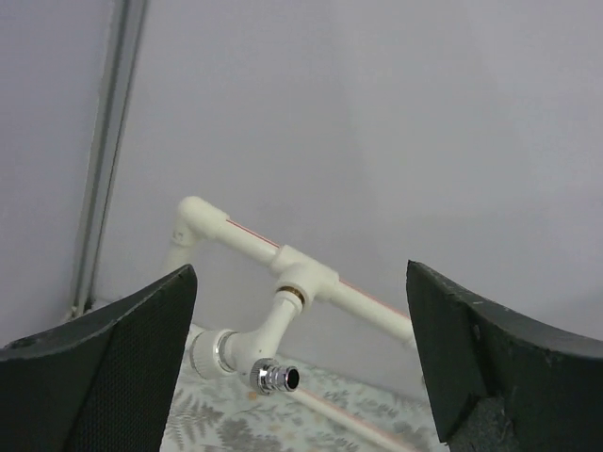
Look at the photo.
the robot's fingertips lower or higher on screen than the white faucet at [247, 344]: higher
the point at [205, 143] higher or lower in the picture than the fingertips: higher
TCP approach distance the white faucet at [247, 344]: 0.028 meters
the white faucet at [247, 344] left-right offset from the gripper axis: left: 0.042 meters
